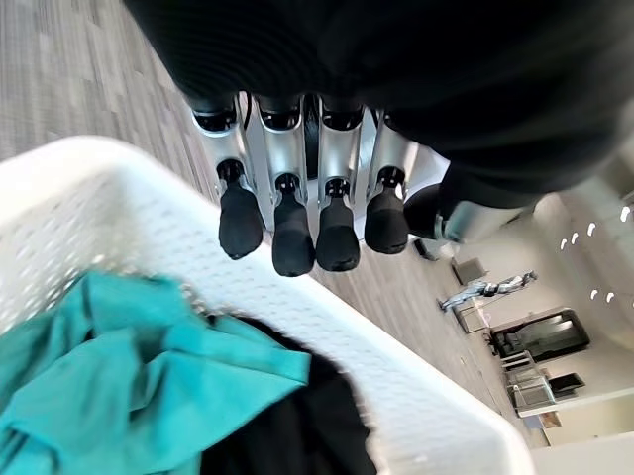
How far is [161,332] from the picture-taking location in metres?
0.19

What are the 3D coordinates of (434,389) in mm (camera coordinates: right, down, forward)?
(83, 99, 231)

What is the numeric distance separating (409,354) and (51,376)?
20.6 cm

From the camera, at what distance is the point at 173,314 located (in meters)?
0.20

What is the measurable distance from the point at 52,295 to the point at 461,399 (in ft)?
0.94

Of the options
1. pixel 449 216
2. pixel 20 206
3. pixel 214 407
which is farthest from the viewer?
pixel 214 407

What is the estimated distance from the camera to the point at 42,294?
0.18 metres

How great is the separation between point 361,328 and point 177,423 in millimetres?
122

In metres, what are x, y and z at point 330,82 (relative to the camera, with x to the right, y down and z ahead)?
(0.002, -0.036, 0.064)

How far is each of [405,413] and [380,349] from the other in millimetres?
74

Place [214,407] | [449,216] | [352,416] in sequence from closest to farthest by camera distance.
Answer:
1. [449,216]
2. [214,407]
3. [352,416]

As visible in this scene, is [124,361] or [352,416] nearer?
[124,361]

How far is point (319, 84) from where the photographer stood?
2.56 inches

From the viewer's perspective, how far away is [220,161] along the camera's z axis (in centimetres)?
10.6

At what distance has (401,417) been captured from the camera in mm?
257

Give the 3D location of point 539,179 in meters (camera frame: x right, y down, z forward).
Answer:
(0.042, -0.015, 0.060)

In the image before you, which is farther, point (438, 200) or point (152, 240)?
point (152, 240)

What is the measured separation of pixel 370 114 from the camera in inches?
4.06

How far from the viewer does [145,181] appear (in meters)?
0.18

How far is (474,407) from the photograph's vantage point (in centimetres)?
23.8

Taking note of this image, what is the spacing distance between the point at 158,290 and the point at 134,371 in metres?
0.05

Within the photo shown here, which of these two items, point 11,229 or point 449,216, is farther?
point 11,229

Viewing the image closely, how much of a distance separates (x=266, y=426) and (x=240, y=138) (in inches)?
7.05
